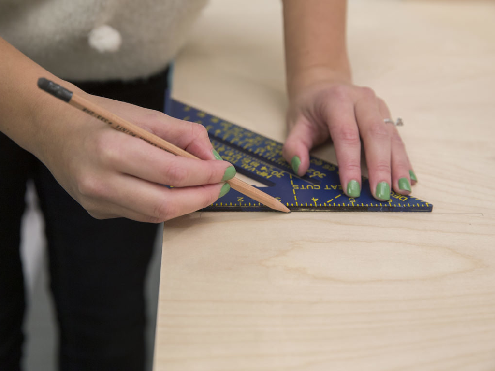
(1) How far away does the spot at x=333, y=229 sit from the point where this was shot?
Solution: about 42.2 centimetres
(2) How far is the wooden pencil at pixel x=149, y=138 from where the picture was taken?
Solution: about 37.0 centimetres
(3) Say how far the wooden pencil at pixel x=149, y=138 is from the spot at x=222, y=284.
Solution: about 10.3 centimetres
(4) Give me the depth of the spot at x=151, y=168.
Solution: about 36.1 centimetres
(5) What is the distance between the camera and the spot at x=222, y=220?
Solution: about 42.7 centimetres
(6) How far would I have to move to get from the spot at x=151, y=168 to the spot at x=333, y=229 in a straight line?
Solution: about 14.3 centimetres
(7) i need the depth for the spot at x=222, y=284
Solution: about 37.2 centimetres
